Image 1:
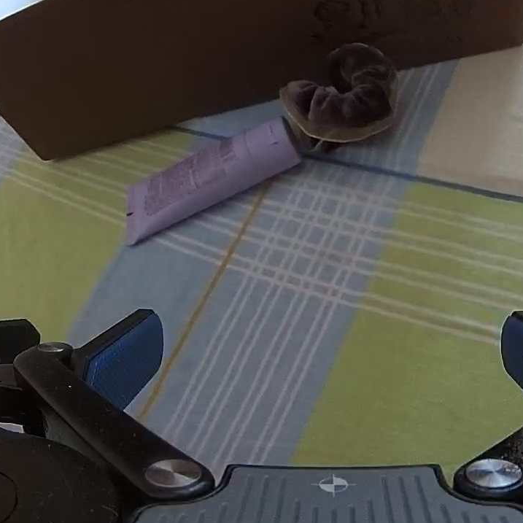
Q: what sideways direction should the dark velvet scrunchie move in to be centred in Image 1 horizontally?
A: left
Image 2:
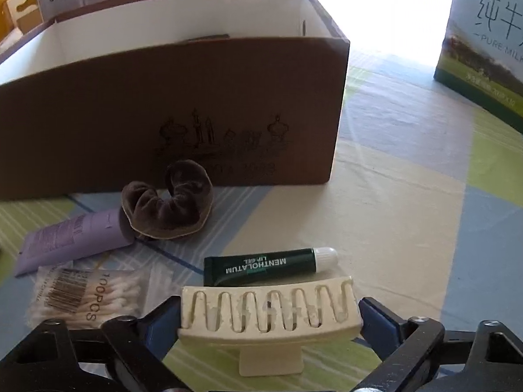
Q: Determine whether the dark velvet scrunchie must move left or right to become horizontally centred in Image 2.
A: right
